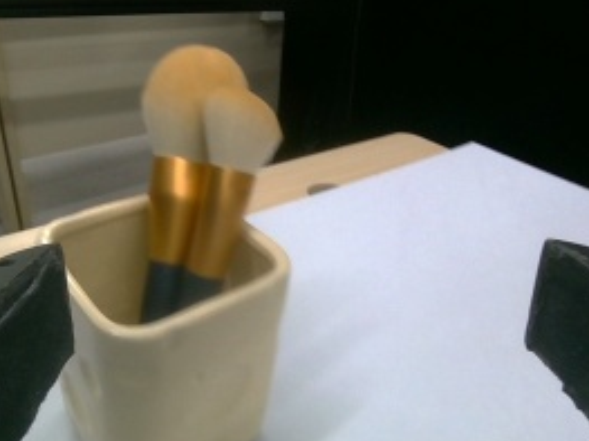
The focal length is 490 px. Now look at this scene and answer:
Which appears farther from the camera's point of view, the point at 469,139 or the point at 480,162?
the point at 469,139

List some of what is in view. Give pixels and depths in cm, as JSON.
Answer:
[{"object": "cup", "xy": [169, 339], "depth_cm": 15.4}]

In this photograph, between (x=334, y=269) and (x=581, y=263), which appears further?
(x=334, y=269)

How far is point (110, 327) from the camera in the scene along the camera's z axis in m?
0.15

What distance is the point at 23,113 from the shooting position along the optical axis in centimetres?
125.1

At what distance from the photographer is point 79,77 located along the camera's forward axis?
1321 mm

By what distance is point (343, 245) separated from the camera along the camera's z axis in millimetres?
408

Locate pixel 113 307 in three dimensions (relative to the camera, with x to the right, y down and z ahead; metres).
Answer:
(-0.087, 0.042, 0.225)

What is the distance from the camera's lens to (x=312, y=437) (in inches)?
9.81

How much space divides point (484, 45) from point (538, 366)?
0.98 m

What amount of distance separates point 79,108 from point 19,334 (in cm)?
146.1

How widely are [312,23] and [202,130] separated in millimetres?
1203

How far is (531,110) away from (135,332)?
111.6 cm

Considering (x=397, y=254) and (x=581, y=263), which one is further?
(x=397, y=254)

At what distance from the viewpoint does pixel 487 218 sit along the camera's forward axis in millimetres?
486

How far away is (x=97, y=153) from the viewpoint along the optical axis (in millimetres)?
1576

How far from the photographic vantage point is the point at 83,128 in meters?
1.40

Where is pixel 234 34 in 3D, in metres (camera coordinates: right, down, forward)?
(-0.209, -0.630, 1.638)
